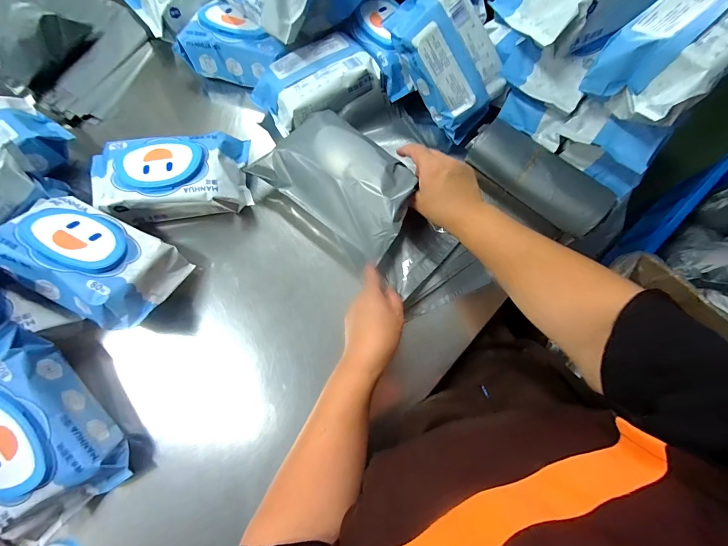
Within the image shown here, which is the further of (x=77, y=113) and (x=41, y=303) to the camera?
(x=77, y=113)

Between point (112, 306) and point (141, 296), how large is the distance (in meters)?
0.032

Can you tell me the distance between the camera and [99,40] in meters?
0.536

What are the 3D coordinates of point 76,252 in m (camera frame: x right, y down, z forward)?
(-0.320, -0.023, 0.361)

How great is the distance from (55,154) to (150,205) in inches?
7.10

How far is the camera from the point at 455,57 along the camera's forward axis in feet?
1.450

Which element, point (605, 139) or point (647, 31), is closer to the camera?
point (647, 31)

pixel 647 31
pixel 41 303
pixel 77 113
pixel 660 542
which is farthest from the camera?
pixel 77 113

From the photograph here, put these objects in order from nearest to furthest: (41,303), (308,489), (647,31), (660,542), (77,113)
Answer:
(660,542)
(308,489)
(647,31)
(41,303)
(77,113)

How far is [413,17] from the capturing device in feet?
1.403

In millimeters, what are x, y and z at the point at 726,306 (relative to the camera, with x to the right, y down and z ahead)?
(867, 81, 774)

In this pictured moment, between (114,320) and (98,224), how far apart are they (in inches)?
4.68

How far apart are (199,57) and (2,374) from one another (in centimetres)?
48.7

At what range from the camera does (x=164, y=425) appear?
0.401 meters

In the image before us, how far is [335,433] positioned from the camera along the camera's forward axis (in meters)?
0.315

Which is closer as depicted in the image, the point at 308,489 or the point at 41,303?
the point at 308,489

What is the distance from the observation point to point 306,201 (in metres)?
0.448

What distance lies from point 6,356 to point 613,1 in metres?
0.742

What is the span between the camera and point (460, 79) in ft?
1.492

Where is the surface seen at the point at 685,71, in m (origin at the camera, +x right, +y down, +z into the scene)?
(0.307, -0.193, 0.310)

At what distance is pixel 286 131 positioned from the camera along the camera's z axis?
47.4 centimetres

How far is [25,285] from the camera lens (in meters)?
0.366

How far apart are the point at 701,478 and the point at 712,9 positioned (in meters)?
0.416
